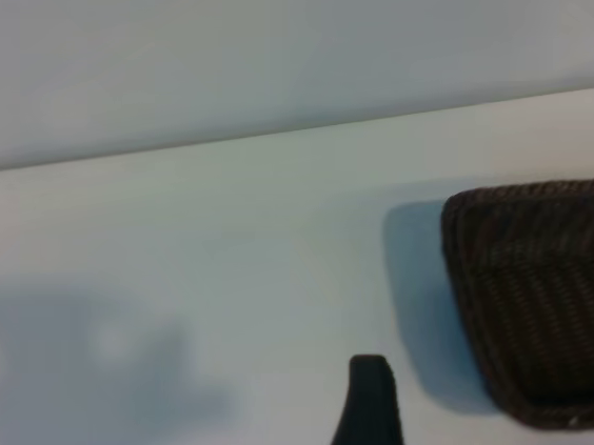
* **the surface at (x=446, y=359) range from camera:** 495 mm
* **deeper object, the surface at (x=431, y=96) vs the surface at (x=427, y=2):** the surface at (x=431, y=96)
* **depth reading for the surface at (x=127, y=243):** 514 mm
* **the surface at (x=199, y=347) distance to camera:** 480 mm
* **sensor-to-surface at (x=429, y=247) distance:** 541 mm
* **the surface at (x=14, y=325) depth (from camera):** 473 mm
* **Euclidean distance the surface at (x=127, y=243) to the surface at (x=446, y=359):** 311 mm
